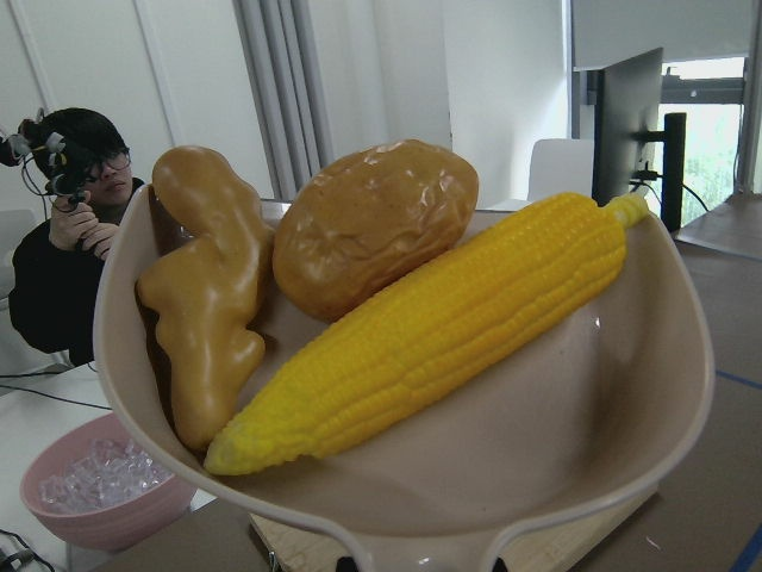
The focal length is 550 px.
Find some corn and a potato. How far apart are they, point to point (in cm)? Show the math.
Corn: pixel (464, 310), depth: about 17.5 cm
Potato: pixel (385, 209), depth: about 18.2 cm
Difference in the image plane: about 4.1 cm
Depth difference = 18.2 - 17.5 = 0.7 cm
Distance = sqrt(difference in the image plane^2 + depth difference^2) = sqrt(4.1^2 + 0.7^2) = 4.2 cm
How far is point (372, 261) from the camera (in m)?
0.18
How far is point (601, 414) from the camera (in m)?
0.19
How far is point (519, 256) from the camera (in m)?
0.18
